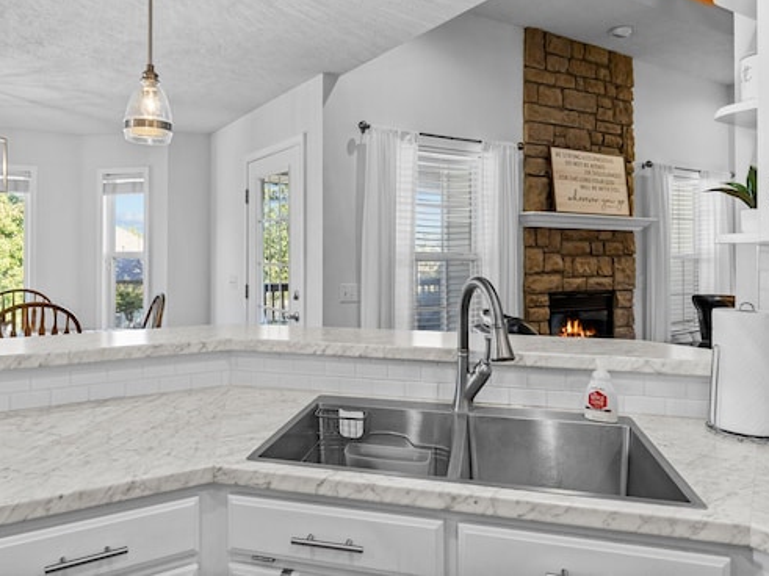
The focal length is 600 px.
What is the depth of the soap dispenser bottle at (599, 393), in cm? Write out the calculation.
Edge pixels: (602, 365), (600, 421)
Actual size ≈ 14.3 cm
Size in pixels = √((602 − 600)² + (421 − 365)²) = 56 px
Depth = focal length × actual size / size in pixels = 600 × 14.3 / 56 = 153.2 cm
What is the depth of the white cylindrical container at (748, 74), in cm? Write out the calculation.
Edge pixels: (748, 55), (748, 100)
Actual size ≈ 11.2 cm
Size in pixels = 100 − 55 = 45 px
Depth = focal length × actual size / size in pixels = 600 × 11.2 / 45 = 149.3 cm
